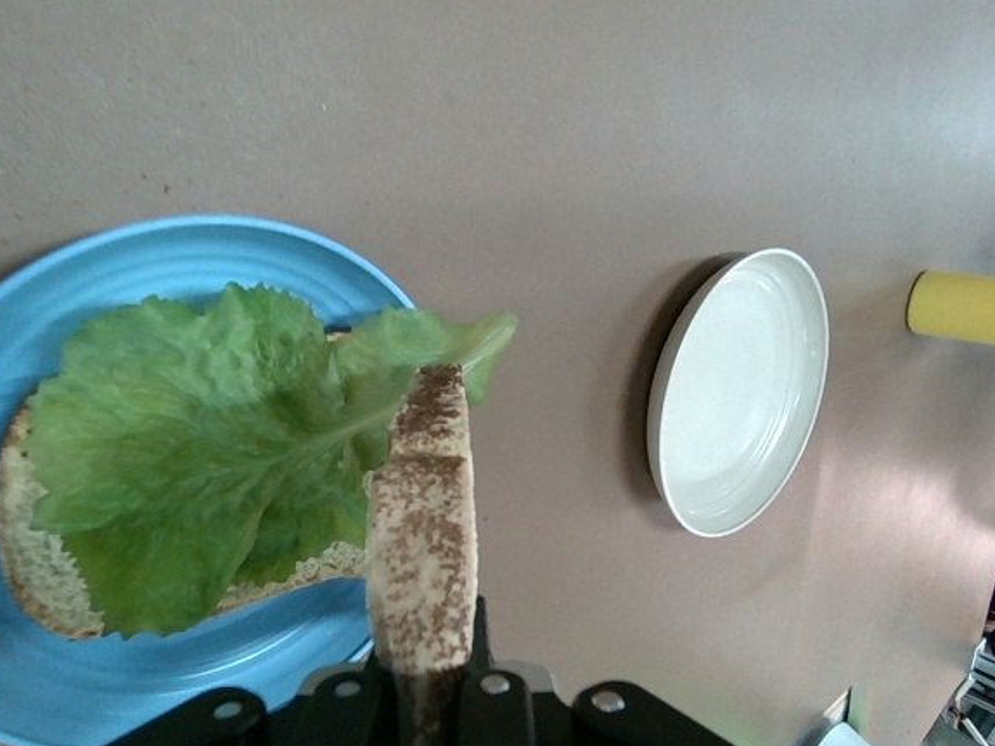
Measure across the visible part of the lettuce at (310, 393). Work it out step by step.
Physical size ~ 16.0 cm
Edge pixels: (33, 522), (460, 324)
Size in the image = sqrt((460 - 33)**2 + (522 - 324)**2) = 471 px
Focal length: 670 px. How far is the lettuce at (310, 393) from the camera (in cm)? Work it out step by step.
Depth = focal length * physical size / size in the image = 670 * 16.0 / 471 = 22.8 cm
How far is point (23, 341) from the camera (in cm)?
20.4
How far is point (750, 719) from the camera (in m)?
0.638
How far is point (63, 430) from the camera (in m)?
0.205
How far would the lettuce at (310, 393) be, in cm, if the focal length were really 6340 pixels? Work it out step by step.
Depth = focal length * physical size / size in the image = 6340 * 16.0 / 471 = 215.4 cm
